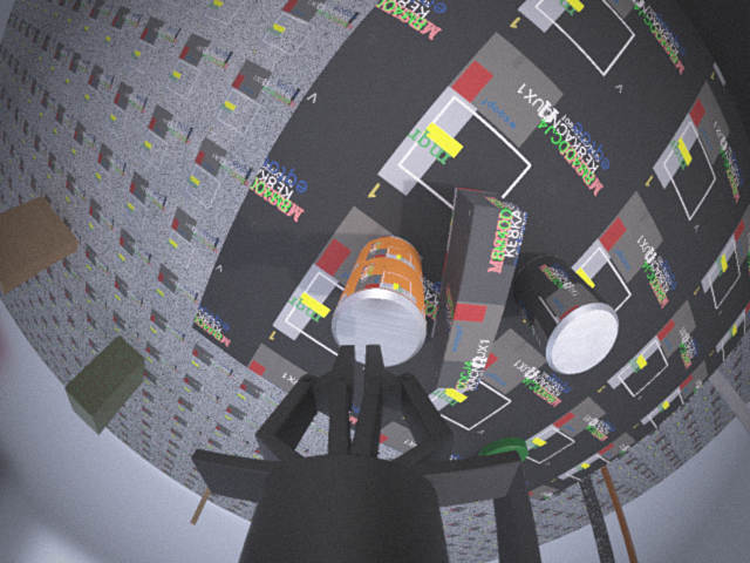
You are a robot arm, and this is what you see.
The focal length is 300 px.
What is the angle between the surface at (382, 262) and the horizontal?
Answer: 90 degrees
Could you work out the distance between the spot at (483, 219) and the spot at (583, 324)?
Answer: 11.7 centimeters
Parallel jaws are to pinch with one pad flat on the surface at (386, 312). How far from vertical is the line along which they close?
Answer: 0 degrees
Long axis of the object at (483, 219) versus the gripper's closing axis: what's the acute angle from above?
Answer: 85 degrees
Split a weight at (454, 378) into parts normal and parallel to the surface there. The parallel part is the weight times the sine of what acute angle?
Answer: 0 degrees
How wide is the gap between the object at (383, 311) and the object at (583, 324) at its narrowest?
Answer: 10.3 centimeters
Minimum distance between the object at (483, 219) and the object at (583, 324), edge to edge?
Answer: 4.0 centimeters
